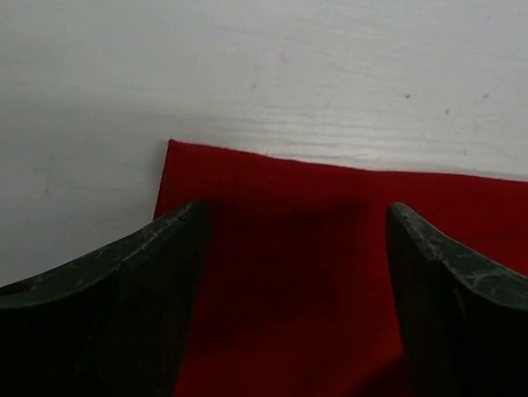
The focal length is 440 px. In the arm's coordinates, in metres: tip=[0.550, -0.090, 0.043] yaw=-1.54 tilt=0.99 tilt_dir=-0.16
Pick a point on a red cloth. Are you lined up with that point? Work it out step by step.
Red cloth: at (284, 281)
Spot straight below the gripper: (285, 210)
Gap right in the picture ≈ 0.001 m
Gap up in the picture ≈ -0.026 m
Picture right, in the arm's axes = (cos(yaw), sin(yaw)) = (cos(-1.54), sin(-1.54)) = (0.031, -1.000)
Picture up, in the arm's axes = (-sin(yaw), cos(yaw)) = (1.000, 0.031)
Move = gap right * picture right + gap up * picture up = 0.001 * (0.031, -1.000) + (-0.026) * (1.000, 0.031) = (-0.026, -0.002) m
Target = tip + move = (0.550, -0.090) + (-0.026, -0.002) = (0.524, -0.092) m
Length of the move = sqrt((-0.026)^2 + (-0.002)^2) = 0.026 m
Lined up (within 0.02 m)? 0.026 >= 0.02, so no
